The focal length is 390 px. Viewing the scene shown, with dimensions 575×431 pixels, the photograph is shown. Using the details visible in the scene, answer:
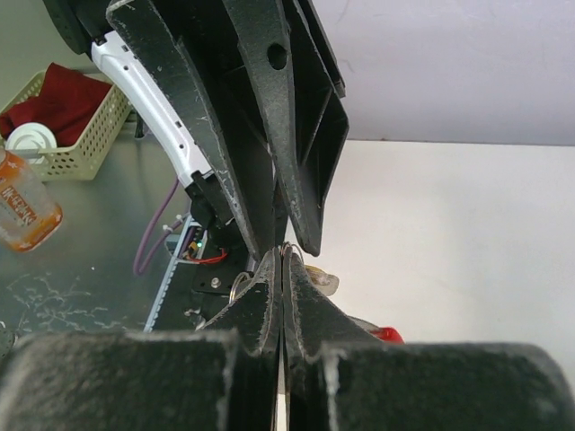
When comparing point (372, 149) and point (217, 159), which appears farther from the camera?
point (372, 149)

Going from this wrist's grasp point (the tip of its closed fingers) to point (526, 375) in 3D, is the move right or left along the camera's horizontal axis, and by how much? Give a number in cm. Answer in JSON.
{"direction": "right", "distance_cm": 2.1}

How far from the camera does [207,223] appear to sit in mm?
507

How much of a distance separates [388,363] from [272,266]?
3.62 inches

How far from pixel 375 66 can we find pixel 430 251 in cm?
34.1

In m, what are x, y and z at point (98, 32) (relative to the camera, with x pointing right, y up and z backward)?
(-0.213, 0.206, -0.431)

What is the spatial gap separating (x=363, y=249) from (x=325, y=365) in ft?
1.798

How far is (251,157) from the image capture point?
0.179 metres

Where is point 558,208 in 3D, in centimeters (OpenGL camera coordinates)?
(41.5, 1.0, -58.9)

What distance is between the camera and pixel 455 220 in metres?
0.592

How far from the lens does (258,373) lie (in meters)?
0.043

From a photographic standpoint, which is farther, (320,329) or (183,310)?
(183,310)

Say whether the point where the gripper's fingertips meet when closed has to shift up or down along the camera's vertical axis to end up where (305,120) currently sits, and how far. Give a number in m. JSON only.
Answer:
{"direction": "up", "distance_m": 0.059}

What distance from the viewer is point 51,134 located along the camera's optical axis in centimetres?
71.9

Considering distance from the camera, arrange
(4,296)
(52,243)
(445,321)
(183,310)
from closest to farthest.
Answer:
(445,321), (183,310), (4,296), (52,243)

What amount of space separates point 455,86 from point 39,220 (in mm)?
729

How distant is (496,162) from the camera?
26.17 inches

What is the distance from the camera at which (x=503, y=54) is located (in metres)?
0.632

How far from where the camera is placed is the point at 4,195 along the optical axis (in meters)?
0.537

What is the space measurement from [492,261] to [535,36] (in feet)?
1.204

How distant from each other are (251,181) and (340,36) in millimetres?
564

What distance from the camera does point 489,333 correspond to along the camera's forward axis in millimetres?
476

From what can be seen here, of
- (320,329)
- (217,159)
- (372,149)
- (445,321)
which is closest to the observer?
(320,329)

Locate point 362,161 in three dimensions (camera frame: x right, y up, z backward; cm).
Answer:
(13.5, 9.8, -69.7)

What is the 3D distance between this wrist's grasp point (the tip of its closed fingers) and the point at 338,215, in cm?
47.6

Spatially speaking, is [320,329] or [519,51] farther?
[519,51]

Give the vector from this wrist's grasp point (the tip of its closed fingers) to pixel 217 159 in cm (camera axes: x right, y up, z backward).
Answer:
(-2.7, 4.1, -1.4)
